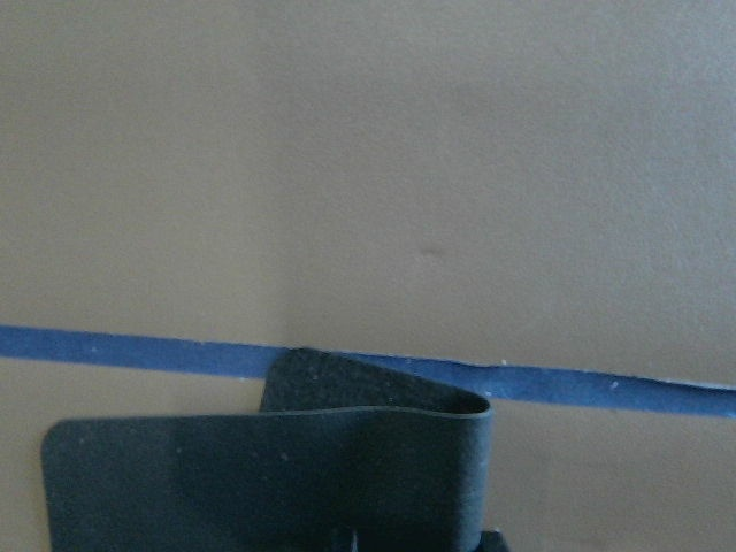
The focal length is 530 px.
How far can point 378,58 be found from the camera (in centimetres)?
15.1

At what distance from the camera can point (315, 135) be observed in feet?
0.50

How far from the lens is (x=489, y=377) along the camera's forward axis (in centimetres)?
15.2

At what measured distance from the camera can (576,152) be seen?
148 millimetres

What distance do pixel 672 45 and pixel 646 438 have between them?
10.9 cm

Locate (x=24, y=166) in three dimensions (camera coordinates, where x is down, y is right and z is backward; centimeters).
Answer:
(-3.3, -10.5, -16.1)

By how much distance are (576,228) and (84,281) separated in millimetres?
146

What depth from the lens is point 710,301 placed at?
147 millimetres

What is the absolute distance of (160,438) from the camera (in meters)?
0.15

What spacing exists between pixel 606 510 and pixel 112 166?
17.6 centimetres

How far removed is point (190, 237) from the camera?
158mm

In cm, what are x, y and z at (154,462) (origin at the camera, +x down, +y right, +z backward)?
(5.5, -6.3, -15.6)

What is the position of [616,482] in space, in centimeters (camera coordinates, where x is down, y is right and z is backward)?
(5.9, 7.1, -15.1)

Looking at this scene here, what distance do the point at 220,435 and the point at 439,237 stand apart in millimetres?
85

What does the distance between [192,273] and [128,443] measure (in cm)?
5.4

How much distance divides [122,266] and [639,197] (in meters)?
0.15

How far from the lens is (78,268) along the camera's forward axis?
0.528 feet

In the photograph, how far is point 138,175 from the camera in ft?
0.52
